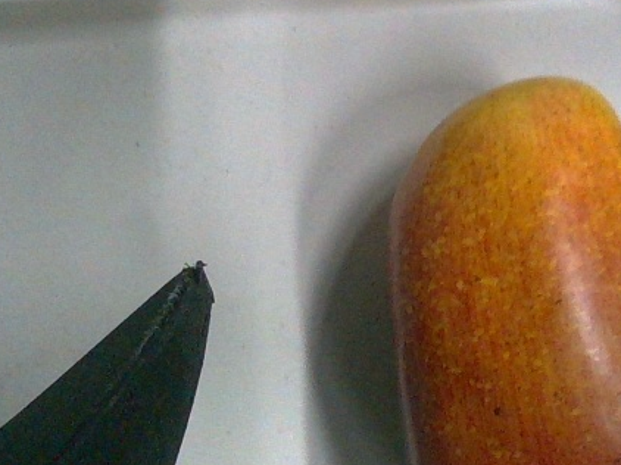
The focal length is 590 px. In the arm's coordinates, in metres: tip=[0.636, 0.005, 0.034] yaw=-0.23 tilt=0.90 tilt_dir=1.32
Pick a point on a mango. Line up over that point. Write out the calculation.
Mango: at (543, 290)
Where the gripper would land: (450, 287)
Gap right in the image ≈ 0.014 m
Gap up in the image ≈ -0.003 m
Image right, in the arm's axes = (cos(yaw), sin(yaw)) = (cos(-0.23), sin(-0.23)) = (0.974, -0.228)
Image up, in the arm's axes = (-sin(yaw), cos(yaw)) = (0.228, 0.974)
Move = gap right * image right + gap up * image up = 0.014 * (0.974, -0.228) + (-0.003) * (0.228, 0.974) = (0.013, -0.006) m
Target = tip + move = (0.636, 0.005) + (0.013, -0.006) = (0.649, -0.001) m
Length of the move = sqrt(0.013^2 + (-0.006)^2) = 0.014 m
Lined up before the move (within 0.02 m)? 0.014 < 0.02, so yes
